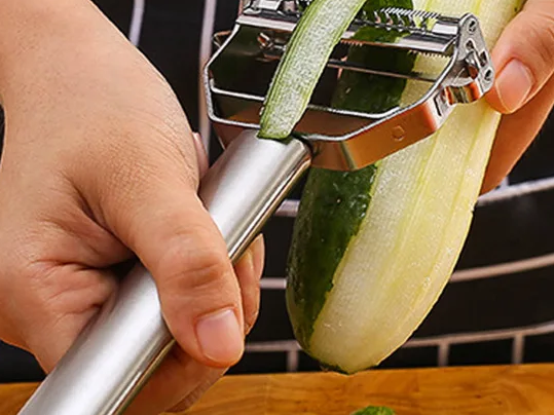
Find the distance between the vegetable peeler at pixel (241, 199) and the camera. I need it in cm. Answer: 53.4 centimetres
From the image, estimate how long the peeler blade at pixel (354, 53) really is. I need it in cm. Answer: 7.8 centimetres
